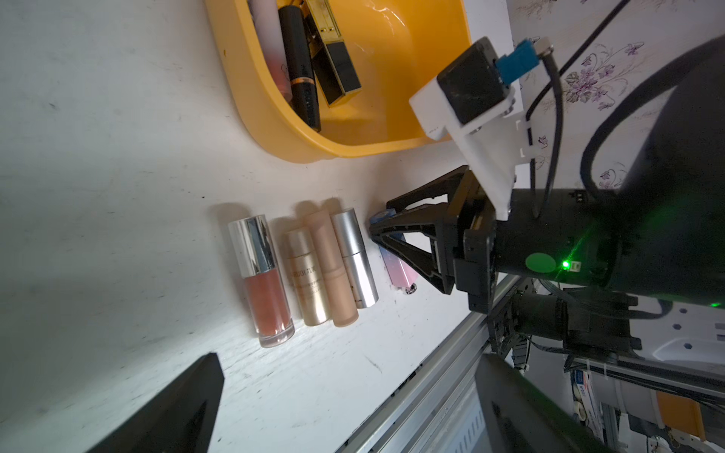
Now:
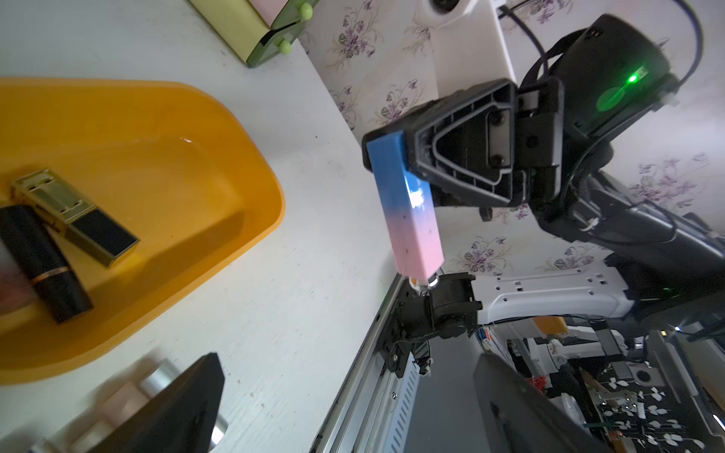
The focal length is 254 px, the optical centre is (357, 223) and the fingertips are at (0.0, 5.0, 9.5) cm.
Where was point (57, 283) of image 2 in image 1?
[306, 92]
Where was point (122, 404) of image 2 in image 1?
[319, 225]
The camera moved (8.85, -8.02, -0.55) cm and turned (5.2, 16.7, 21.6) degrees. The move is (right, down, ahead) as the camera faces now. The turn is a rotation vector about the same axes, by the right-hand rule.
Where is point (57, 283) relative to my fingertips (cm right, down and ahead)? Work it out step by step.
Same point in image 1: (306, 92)
Lens distortion: small, but non-square pixels can throw off triangulation
Estimated depth ≈ 16.9 cm
Right of the camera ≈ -20.0 cm
Down from the camera ≈ 3.8 cm
Offset = (right, down, depth) - fingertips = (-20.0, 3.8, 16.9) - (0.0, 5.0, 9.5) = (-20.0, -1.2, 7.4) cm
Between the fingers? no
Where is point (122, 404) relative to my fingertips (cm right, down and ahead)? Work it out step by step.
Same point in image 1: (319, 225)
Lens distortion: small
Without the rotation = (319, 225) rotated by (-5.2, -16.7, -21.6) degrees = (247, 279)
Disparity in x = 247 - 122 = 125 px
Pixels from centre = 247 - 357 = -110 px
Depth = (focal length * move right - pixels from centre * move ahead) / disparity = (254 * 8.85 - (-110) * (-0.55)) / 125 = (2247.9 - 60.5) / 125 = 2187.4 / 125 = 17.5 cm
Right of the camera ≈ -16.2 cm
Down from the camera ≈ 11.7 cm
Offset = (right, down, depth) - fingertips = (-16.2, 11.7, 17.5) - (0.0, 5.0, 9.5) = (-16.2, 6.7, 8.0) cm
Between the fingers? no
